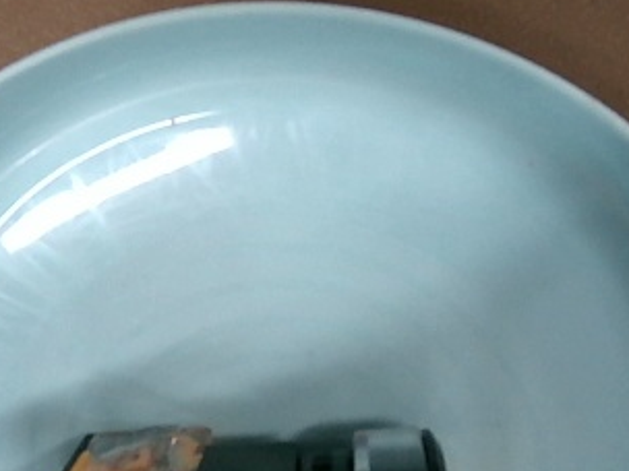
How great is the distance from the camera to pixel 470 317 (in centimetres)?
14.5

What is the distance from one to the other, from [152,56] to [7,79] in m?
0.023

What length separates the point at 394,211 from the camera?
0.141 metres

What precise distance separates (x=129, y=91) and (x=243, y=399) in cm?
6.1

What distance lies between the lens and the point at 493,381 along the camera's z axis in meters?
0.147

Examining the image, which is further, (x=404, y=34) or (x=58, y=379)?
(x=58, y=379)

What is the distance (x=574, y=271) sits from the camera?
13.9 centimetres

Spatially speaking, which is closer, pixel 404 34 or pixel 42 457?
pixel 404 34

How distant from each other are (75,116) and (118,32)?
0.063ft

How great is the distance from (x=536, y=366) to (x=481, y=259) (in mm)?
23

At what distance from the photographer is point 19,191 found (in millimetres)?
142

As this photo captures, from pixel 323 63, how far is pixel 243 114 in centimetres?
1.7

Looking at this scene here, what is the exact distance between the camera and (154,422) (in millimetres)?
154

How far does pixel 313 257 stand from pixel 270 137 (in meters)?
0.023

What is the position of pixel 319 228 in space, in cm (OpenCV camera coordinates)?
(0.1, -0.1, 14.3)

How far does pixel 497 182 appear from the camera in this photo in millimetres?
136

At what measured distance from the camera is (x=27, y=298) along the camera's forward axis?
0.487 feet

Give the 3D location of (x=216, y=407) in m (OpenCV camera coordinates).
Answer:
(-0.019, 0.033, 0.152)

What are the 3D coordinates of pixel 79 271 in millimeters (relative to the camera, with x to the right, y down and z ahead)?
(-43, 7, 147)

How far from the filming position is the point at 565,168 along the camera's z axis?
0.431 ft

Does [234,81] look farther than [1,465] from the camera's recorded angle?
No
